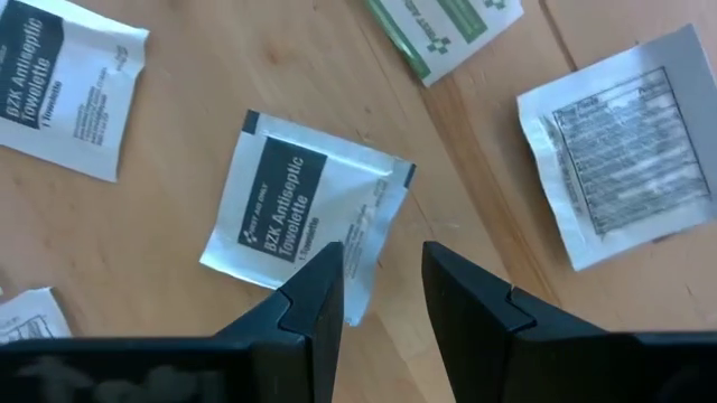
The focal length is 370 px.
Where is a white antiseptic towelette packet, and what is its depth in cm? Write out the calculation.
Location: (618, 122)
Opposite edges: (601, 61), (667, 234)
Span in the image = √((667 − 601)² + (234 − 61)²) = 185 px
Physical span ≈ 5.7 cm
Distance from the camera = focal length × physical span ÷ span in the image = 370 × 5.7 ÷ 185 = 11.4 cm
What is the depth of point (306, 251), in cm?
11.9
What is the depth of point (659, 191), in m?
0.110
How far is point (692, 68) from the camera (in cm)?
10.6
